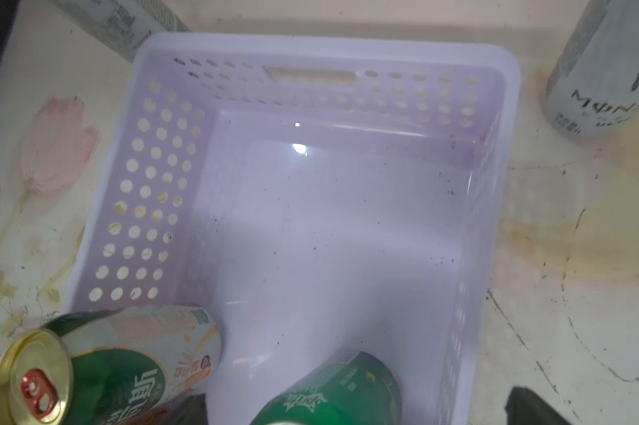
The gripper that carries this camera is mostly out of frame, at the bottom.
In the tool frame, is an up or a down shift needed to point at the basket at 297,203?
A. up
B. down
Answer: B.
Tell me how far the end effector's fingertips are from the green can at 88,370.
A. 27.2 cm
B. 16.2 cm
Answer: B.
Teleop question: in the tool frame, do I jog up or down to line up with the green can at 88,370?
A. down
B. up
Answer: A.
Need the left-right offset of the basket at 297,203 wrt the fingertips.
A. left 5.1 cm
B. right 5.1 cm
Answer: A.
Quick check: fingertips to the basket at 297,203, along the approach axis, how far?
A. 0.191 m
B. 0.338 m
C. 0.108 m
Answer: A.
